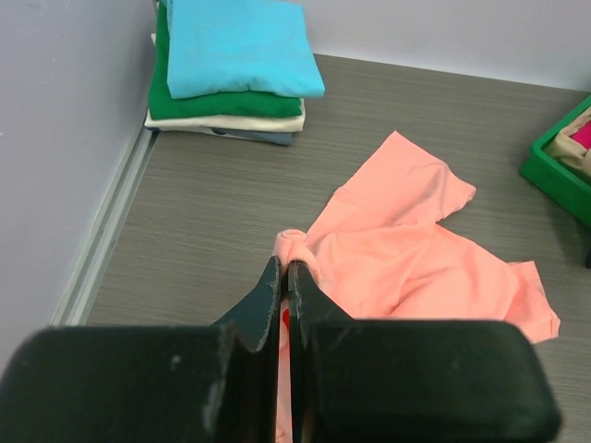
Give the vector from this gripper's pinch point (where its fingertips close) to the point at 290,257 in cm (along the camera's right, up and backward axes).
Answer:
(0.1, 0.5, 0.1)

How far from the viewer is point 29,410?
0.096ft

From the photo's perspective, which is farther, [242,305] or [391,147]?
[391,147]

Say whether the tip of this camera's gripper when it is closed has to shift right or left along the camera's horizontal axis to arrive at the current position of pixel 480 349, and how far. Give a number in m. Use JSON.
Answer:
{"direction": "right", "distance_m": 0.020}

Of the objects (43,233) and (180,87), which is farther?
(180,87)

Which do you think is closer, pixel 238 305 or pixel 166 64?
pixel 238 305

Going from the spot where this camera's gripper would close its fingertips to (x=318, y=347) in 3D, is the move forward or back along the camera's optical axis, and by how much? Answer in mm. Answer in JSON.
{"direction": "back", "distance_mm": 112}

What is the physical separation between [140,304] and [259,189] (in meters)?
0.228

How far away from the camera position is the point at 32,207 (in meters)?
0.419

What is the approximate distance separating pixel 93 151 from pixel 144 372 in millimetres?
582

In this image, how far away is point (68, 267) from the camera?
1.632 ft

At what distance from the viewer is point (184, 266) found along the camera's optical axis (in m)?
0.484

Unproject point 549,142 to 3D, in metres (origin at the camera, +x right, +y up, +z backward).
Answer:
(0.393, 0.126, -0.556)

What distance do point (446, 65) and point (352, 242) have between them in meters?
0.456

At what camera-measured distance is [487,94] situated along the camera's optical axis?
0.688 m

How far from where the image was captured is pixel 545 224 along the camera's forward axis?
0.553m

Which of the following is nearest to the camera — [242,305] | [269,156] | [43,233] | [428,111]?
[242,305]

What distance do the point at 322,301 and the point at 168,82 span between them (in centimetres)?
48.5

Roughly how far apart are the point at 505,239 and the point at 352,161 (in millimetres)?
259

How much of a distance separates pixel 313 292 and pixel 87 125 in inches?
20.43

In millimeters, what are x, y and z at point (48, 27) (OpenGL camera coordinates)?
(-281, 222, -406)

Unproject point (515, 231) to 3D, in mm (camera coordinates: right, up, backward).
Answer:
(332, -11, -543)

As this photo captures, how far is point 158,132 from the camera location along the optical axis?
599 mm

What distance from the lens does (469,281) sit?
497 mm

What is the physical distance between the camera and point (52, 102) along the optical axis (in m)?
0.427

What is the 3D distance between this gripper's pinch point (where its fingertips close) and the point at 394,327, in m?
0.116

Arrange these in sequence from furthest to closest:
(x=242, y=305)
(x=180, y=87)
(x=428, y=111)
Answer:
(x=428, y=111), (x=180, y=87), (x=242, y=305)
